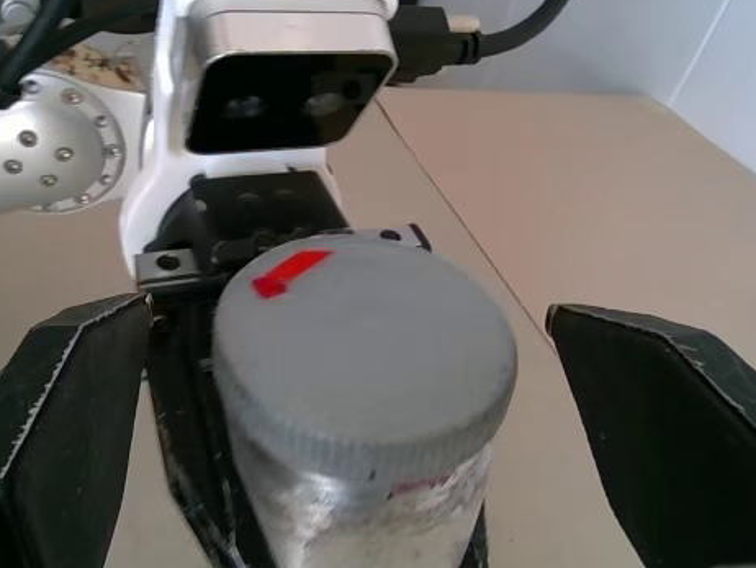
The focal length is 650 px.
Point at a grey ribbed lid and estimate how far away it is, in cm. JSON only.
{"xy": [370, 372], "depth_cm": 8.7}
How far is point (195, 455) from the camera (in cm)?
11.5
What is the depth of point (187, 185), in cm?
16.4
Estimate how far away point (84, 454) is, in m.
0.07
